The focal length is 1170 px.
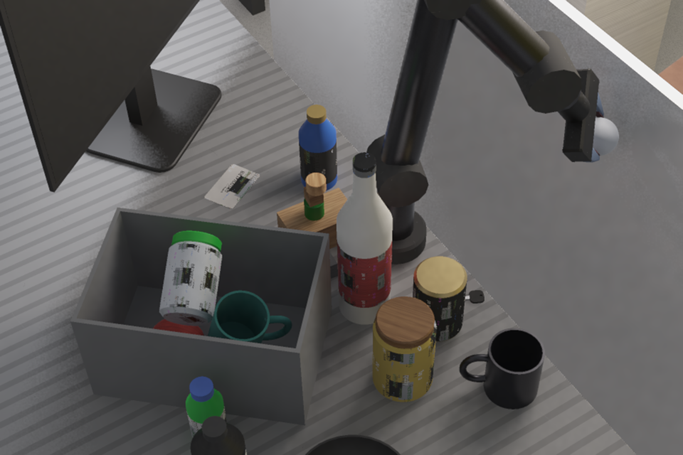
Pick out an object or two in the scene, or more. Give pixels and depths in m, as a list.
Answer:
- bottle (363, 246): 1.562 m
- key (475, 296): 1.720 m

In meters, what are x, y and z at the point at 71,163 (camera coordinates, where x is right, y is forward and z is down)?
(-0.404, 1.747, -0.096)

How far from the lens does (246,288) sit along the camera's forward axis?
1703 millimetres

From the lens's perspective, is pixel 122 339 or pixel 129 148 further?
pixel 129 148

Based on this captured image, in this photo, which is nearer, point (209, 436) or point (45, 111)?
point (209, 436)

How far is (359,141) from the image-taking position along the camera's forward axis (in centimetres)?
262.4

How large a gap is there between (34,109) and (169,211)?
31.4 centimetres

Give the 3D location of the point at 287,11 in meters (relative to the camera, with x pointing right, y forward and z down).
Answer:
(-0.125, 2.672, -0.495)

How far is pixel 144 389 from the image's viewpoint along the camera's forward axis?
158.9cm

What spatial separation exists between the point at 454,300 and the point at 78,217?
2.064 feet

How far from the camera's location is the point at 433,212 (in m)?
2.444

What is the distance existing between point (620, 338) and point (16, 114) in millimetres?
1106

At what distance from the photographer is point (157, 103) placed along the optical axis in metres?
1.999

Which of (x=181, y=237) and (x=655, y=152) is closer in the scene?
(x=181, y=237)

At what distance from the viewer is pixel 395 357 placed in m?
1.522

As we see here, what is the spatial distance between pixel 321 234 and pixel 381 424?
270 millimetres

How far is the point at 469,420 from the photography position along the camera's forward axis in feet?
5.200

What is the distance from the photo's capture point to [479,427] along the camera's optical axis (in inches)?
62.10
